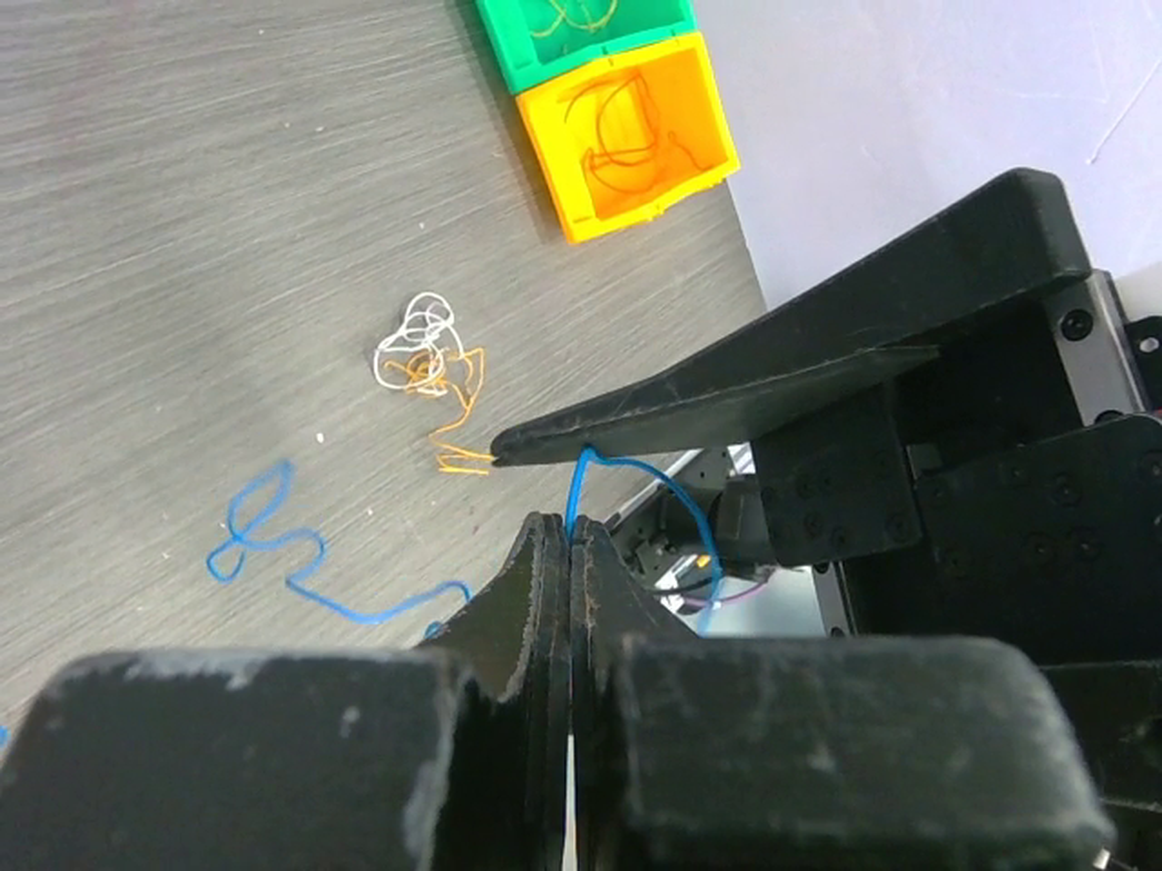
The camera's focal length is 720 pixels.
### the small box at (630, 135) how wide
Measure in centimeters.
12.1 cm.

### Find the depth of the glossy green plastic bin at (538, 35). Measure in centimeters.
58.3 cm.

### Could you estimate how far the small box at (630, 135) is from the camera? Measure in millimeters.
651 mm.

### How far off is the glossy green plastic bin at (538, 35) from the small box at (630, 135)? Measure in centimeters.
11.9 cm.

